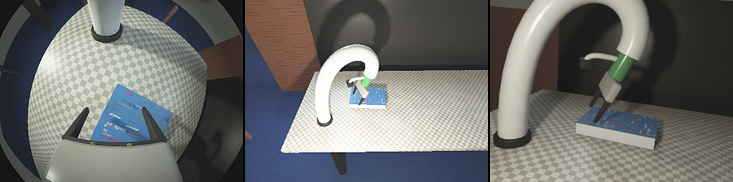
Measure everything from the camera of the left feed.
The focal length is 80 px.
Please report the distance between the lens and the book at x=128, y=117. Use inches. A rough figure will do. 6
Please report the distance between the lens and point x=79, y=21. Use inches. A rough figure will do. 7
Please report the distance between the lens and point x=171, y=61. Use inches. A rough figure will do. 9
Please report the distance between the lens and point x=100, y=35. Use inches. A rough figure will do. 7
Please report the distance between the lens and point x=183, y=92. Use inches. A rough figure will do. 9
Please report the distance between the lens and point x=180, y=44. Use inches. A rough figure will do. 9
